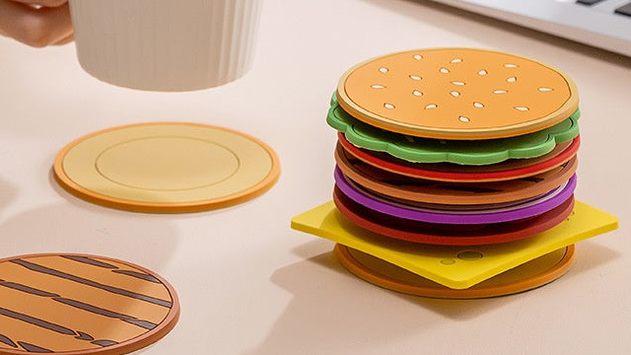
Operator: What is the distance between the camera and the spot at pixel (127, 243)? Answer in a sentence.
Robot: Looking through the camera, the spot at pixel (127, 243) is about 31.2 inches away.
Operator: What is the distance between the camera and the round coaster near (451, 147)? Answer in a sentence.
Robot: Looking through the camera, the round coaster near (451, 147) is about 29.1 inches away.
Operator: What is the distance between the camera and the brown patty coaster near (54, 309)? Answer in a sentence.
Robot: Looking through the camera, the brown patty coaster near (54, 309) is about 28.9 inches away.
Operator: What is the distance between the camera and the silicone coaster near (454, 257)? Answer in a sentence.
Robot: Looking through the camera, the silicone coaster near (454, 257) is about 29.5 inches away.
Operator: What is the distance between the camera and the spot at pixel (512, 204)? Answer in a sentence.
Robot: Looking through the camera, the spot at pixel (512, 204) is about 29.4 inches away.
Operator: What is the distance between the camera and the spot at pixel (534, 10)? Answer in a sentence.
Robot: Looking through the camera, the spot at pixel (534, 10) is about 40.2 inches away.
